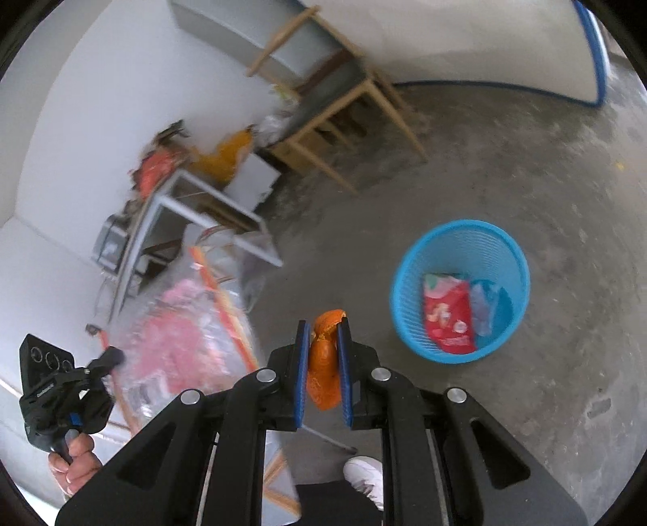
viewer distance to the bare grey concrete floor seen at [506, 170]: 21.1 in
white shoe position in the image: [364, 474]
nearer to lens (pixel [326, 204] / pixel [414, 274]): Pixel [414, 274]
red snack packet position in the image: [449, 312]
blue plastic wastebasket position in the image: [409, 316]
